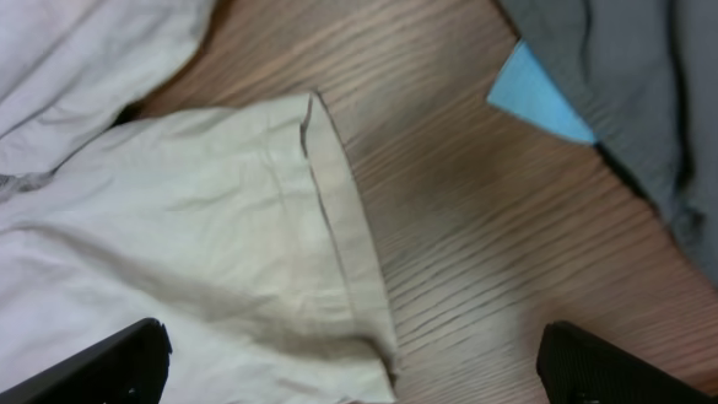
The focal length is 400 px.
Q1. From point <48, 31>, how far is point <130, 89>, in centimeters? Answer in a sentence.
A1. A straight line from point <48, 31> to point <130, 89> would be 7.2 cm long.

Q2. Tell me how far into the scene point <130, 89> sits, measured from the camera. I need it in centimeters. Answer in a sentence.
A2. The estimated depth of point <130, 89> from the camera is 28.7 cm.

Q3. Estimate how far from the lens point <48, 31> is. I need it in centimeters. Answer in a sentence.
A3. The estimated depth of point <48, 31> from the camera is 28.3 cm.

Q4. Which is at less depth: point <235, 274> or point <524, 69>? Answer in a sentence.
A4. Of point <524, 69> and point <235, 274>, the one nearer the lens is point <524, 69>.

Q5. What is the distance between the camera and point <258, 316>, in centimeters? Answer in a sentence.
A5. The distance from the camera to point <258, 316> is 32.5 cm.

